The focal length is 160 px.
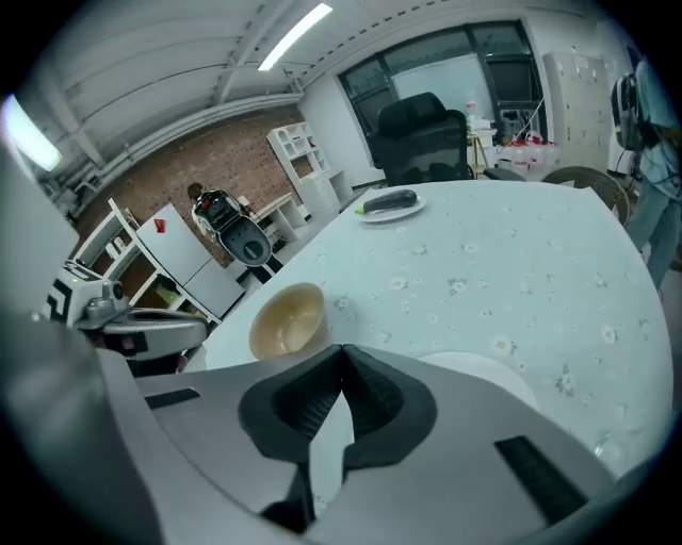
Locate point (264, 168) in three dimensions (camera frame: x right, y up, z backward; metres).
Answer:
(-1.482, 1.845, -2.599)

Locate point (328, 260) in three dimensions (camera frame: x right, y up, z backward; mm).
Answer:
(-31, 13, -343)

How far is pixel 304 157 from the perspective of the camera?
10.013 feet

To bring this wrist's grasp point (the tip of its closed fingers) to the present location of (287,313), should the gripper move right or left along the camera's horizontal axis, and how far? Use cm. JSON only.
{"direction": "left", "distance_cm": 7.9}

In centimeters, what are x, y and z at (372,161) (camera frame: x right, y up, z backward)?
(62.8, 228.9, -312.4)

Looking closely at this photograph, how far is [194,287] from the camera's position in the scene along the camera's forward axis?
5.061ft

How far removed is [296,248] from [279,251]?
1.439 ft

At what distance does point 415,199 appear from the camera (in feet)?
1.152

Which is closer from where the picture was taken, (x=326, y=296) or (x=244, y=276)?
(x=326, y=296)

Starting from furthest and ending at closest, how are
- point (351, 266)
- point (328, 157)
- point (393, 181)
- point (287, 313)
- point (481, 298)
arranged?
point (328, 157), point (393, 181), point (351, 266), point (287, 313), point (481, 298)

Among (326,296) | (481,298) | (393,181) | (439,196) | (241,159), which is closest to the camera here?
(481,298)

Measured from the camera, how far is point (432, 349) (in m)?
0.140

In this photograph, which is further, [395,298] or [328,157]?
[328,157]

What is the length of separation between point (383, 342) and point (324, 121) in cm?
420.8

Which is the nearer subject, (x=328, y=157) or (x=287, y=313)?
(x=287, y=313)

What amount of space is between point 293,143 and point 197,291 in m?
3.046

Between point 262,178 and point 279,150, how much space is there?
633mm

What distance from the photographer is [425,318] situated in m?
0.168

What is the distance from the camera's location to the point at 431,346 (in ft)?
0.469

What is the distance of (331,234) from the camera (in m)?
0.429

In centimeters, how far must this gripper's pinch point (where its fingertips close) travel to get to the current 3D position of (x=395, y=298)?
12.5

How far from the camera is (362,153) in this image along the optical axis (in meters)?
3.003

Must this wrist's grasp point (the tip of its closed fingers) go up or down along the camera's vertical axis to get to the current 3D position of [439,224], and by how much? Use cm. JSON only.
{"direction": "up", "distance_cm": 13.4}

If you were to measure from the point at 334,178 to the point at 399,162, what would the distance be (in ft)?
9.857

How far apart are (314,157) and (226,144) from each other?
1.788 m

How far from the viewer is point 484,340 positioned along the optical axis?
0.121 meters

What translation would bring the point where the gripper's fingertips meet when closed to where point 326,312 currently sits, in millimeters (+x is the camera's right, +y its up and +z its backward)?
(-18, -16, -130)
